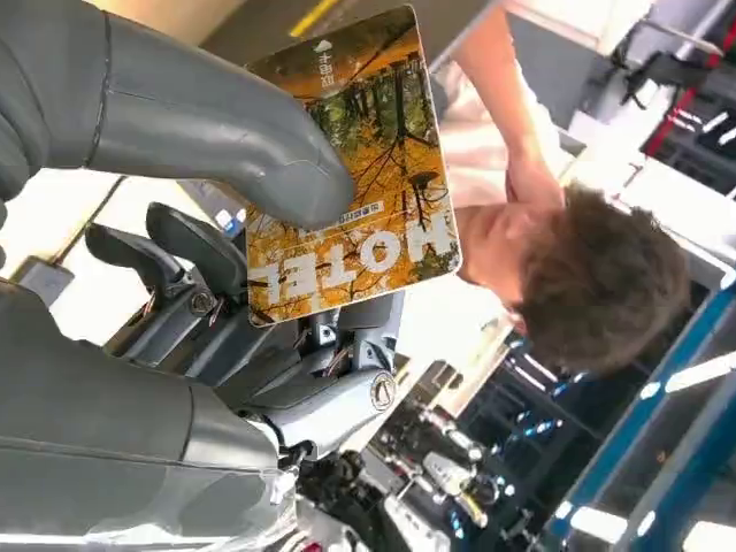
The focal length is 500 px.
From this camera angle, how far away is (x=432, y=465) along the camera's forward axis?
12.719 ft

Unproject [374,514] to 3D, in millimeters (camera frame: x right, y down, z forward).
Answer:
(22, 879, 1819)

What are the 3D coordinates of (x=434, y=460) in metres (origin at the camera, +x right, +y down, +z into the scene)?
(0.510, 1.439, 3.877)

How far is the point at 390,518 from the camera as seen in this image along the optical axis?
1814mm

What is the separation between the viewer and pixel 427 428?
4.135 m

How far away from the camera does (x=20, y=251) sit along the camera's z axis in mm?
448

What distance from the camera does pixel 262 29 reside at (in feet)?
1.419

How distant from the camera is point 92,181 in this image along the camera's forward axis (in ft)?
1.530

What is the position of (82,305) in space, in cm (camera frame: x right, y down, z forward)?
(-31.7, 3.3, 53.6)

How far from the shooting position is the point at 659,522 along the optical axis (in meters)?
3.182

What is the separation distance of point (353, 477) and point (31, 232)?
1754 mm

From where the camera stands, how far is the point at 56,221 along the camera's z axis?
18.15 inches

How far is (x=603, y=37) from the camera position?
628 millimetres
